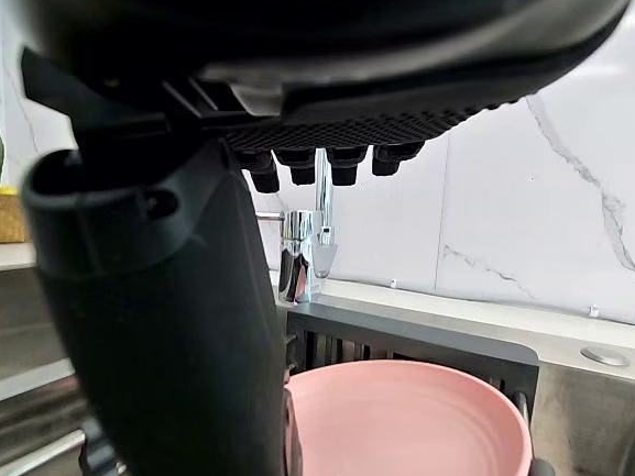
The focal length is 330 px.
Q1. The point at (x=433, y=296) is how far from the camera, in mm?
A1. Its depth is about 423 millimeters.

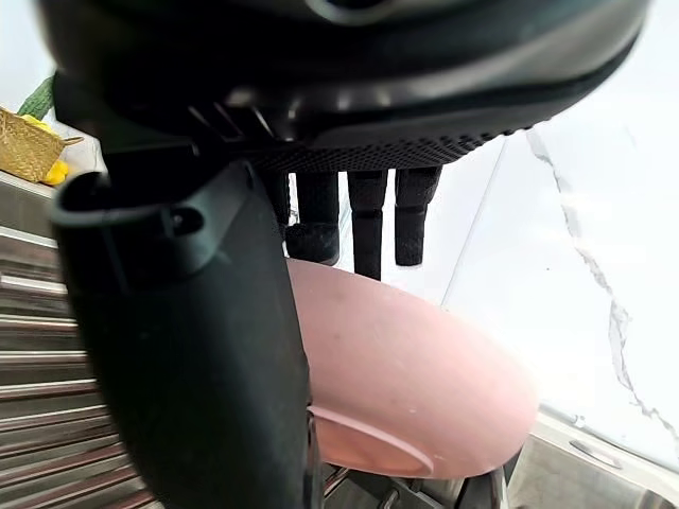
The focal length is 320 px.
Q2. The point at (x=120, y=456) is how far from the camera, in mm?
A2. Its depth is about 162 millimeters.

